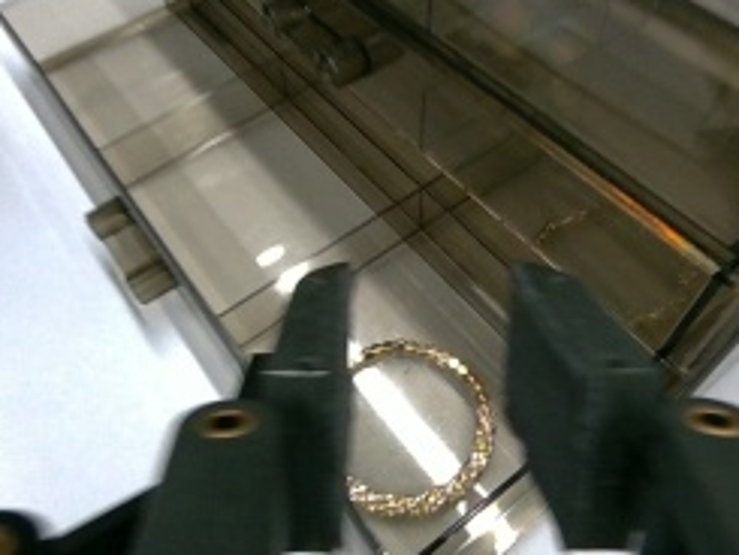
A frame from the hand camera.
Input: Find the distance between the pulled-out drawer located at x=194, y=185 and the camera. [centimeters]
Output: 20.7 centimeters
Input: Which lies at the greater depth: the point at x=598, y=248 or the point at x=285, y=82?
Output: the point at x=285, y=82
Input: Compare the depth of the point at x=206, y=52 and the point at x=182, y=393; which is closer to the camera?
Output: the point at x=182, y=393
